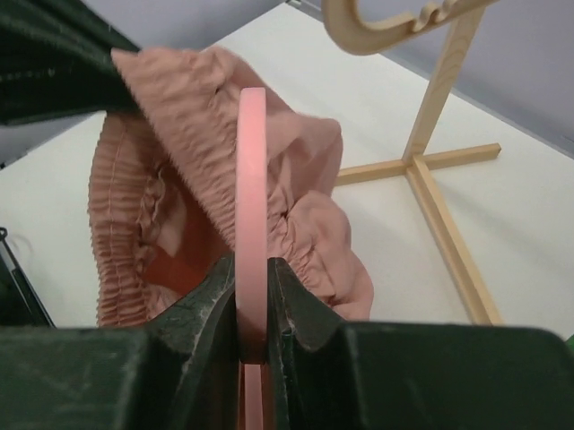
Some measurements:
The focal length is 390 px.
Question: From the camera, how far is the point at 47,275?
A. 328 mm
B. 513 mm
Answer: B

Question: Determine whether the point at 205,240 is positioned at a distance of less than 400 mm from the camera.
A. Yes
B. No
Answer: A

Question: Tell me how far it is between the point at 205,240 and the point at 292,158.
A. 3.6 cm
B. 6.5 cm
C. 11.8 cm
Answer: B

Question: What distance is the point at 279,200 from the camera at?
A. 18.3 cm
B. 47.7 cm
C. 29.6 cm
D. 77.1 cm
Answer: A

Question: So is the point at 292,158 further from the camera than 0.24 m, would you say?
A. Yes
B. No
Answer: B

